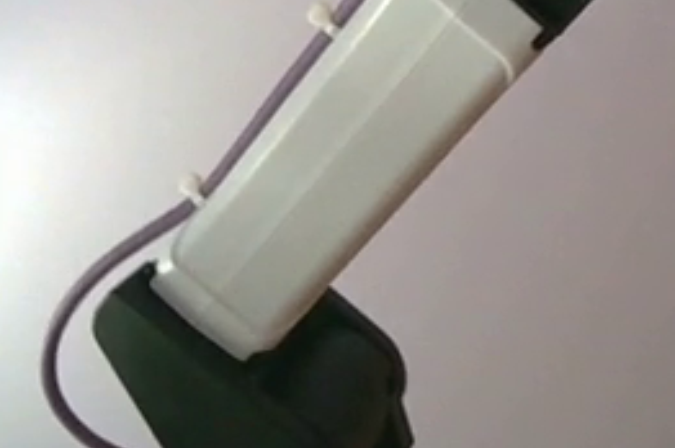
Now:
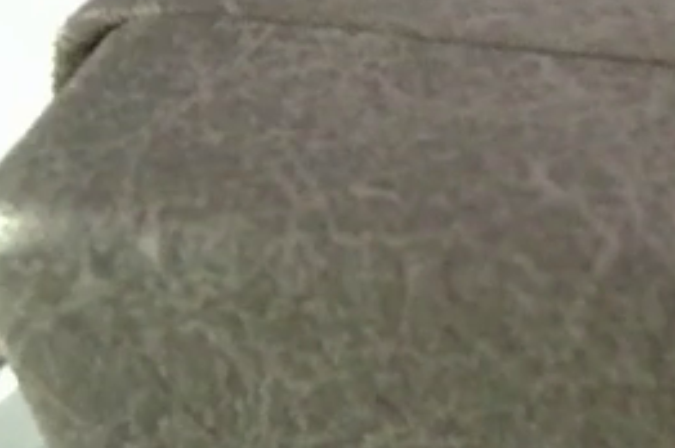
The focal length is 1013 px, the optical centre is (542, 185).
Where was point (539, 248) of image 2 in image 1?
moved
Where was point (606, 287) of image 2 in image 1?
moved
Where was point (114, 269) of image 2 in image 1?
moved
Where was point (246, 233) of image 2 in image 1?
moved
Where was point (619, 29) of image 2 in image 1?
moved
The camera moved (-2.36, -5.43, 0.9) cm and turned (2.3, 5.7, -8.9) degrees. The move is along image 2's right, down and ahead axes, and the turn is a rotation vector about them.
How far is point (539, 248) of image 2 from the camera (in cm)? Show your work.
In image 1: it moved, so can't triangulate
Estimated depth ≈ 5.2 cm
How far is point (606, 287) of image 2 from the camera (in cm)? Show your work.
In image 1: it moved, so can't triangulate
Estimated depth ≈ 5.2 cm
